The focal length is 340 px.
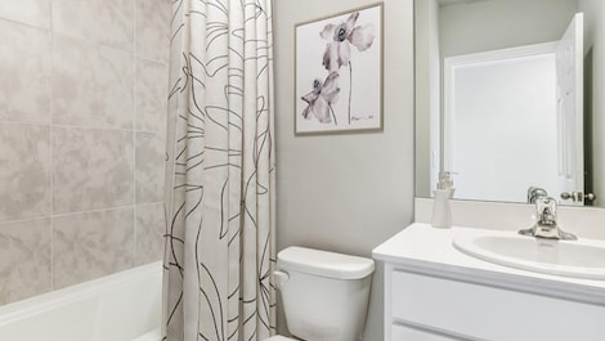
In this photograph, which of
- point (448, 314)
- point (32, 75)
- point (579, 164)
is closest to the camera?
point (448, 314)

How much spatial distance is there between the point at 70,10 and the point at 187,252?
139cm

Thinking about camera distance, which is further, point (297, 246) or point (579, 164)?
point (297, 246)

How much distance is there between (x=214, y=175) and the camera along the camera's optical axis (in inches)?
51.6

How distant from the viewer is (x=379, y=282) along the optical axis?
1509 mm

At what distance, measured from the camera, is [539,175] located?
51.5 inches

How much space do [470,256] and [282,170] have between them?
0.99 meters

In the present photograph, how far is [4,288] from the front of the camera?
1.41m

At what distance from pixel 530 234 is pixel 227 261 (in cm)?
109

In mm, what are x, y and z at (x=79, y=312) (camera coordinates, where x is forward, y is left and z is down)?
(1584, 1109, 702)

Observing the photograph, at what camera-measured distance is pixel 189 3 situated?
1.29 metres

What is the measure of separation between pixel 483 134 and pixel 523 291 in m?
0.72

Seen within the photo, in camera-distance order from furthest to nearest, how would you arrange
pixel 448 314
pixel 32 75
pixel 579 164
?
pixel 32 75 > pixel 579 164 > pixel 448 314

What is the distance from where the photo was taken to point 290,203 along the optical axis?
5.68 feet

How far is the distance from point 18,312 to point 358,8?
2001mm

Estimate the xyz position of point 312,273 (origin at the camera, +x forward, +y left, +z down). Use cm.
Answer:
(138, -3, 42)

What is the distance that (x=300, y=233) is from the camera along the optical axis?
170 centimetres

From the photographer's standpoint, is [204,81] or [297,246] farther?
[297,246]

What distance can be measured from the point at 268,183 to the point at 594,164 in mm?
1196

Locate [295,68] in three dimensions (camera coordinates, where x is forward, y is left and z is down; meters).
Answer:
(1.73, 0.04, -0.50)

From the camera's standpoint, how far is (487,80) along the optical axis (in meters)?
1.40

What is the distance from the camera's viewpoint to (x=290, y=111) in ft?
5.70

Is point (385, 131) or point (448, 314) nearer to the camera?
point (448, 314)
